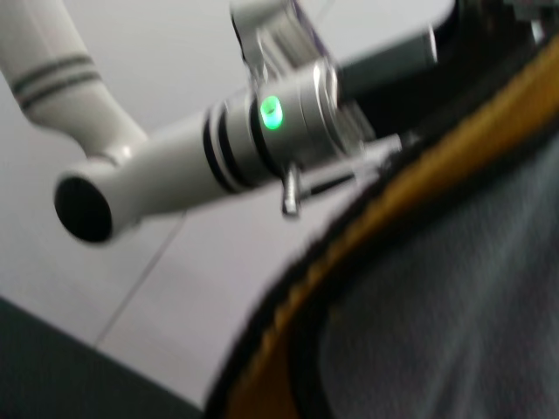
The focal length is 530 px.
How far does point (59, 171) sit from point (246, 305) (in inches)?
11.75

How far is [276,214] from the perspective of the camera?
73.4cm

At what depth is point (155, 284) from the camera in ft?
2.229

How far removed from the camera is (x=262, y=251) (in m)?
0.734

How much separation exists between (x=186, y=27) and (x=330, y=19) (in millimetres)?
200

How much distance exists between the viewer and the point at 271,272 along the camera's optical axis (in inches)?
29.30

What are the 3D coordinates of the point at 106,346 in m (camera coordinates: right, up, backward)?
(-0.223, -0.169, -0.664)

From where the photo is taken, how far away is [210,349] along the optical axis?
2.376 feet

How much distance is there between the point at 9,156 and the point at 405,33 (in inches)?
21.81

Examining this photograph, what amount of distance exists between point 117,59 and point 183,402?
44.6 centimetres

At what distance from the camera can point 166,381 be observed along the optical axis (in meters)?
0.704

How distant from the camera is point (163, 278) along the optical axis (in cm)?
68.3

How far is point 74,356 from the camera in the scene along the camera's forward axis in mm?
616

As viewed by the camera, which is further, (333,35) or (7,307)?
(333,35)

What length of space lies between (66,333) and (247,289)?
0.233 meters

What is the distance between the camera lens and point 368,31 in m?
0.755

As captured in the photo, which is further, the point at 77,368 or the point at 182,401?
the point at 182,401

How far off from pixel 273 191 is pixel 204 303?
177 millimetres

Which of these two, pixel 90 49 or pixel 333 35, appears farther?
pixel 333 35

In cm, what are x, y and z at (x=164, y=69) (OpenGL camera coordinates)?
(-14.9, 17.5, -65.6)

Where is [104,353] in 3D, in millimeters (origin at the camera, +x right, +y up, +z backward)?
(-225, -177, -663)
